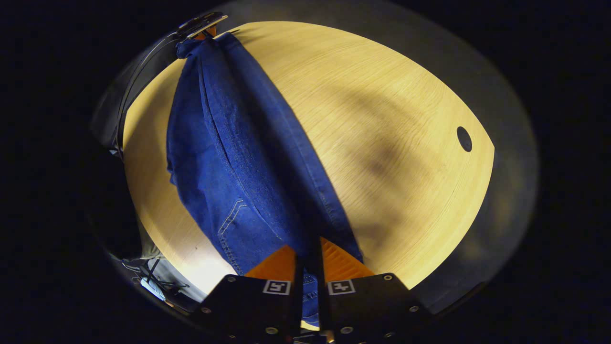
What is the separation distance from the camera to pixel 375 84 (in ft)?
0.512

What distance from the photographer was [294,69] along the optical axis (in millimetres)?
162

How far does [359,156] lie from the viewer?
0.511ft

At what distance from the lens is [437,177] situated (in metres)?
0.147

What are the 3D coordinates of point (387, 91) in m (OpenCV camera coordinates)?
(0.109, -0.127, 0.155)

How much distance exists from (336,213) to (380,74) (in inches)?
8.90

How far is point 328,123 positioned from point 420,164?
0.126m

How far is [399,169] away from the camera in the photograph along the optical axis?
0.497ft

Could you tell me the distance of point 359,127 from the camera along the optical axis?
0.156 m

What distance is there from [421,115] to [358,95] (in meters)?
0.096

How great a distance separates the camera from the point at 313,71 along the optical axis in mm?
160

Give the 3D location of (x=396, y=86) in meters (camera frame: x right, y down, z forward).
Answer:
(0.129, -0.144, 0.155)

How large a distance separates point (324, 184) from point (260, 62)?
0.736 ft

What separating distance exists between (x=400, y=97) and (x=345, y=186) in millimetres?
159

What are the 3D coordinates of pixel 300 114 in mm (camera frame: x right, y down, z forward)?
(-7, -78, 160)

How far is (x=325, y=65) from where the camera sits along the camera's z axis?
16.0 centimetres

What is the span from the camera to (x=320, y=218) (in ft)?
0.517

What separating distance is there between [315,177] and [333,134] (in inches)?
2.22
